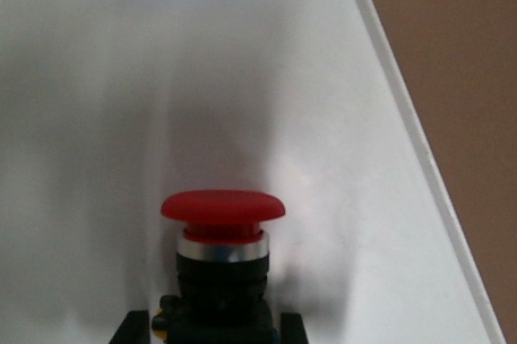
real length of the red-capped button at x=217, y=215? Tell me briefly. Approximately 3.6 centimetres.
Distance of the red-capped button at x=217, y=215 from the lens? Tell me briefly. Around 13.3 centimetres.
